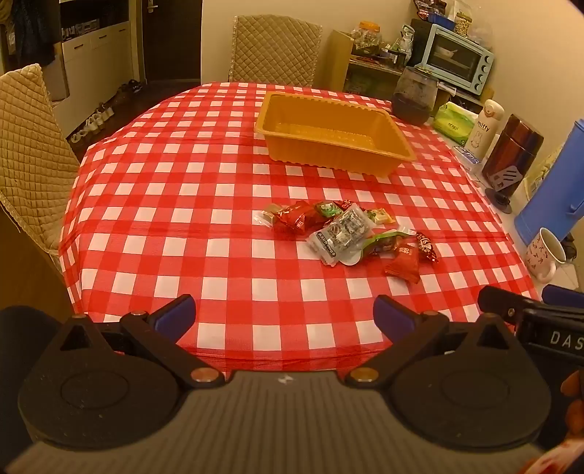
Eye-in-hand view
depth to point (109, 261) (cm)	28.7
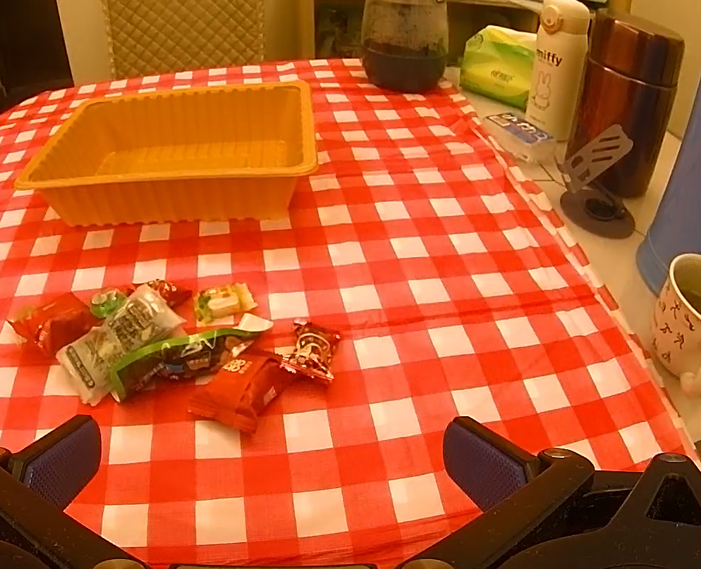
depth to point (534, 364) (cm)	36.2
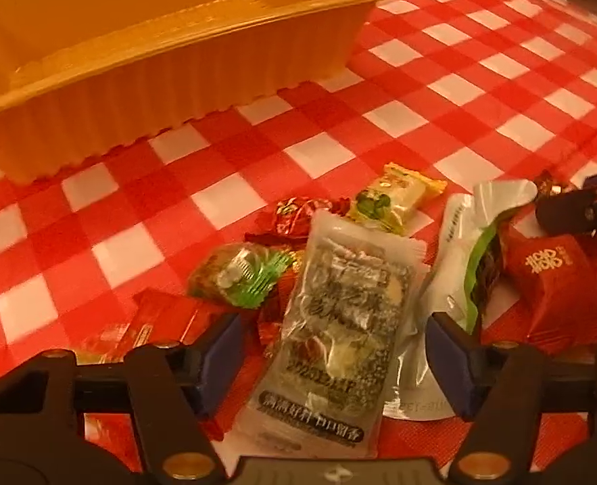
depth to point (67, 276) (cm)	21.5
